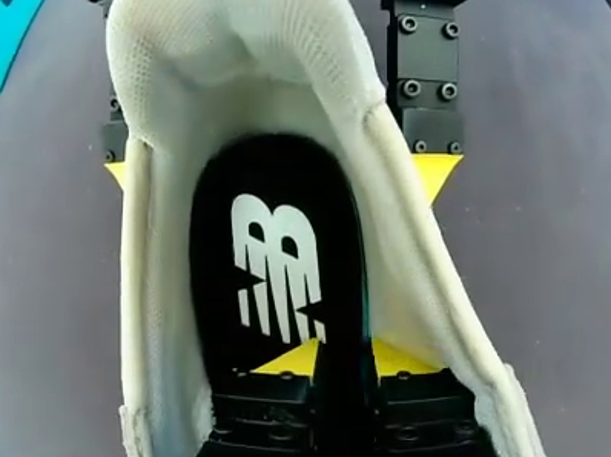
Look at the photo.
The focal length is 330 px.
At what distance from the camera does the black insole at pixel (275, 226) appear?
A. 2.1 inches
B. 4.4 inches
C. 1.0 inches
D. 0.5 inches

B.

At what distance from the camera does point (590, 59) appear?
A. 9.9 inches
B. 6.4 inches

B.

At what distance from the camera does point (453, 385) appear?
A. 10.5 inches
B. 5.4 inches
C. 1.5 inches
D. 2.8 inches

D.

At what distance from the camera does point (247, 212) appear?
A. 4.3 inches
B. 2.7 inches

A.

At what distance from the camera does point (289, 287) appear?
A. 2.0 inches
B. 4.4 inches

B.

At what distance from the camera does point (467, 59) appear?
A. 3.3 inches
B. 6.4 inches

B.

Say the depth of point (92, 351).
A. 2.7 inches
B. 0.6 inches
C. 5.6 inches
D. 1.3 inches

C.

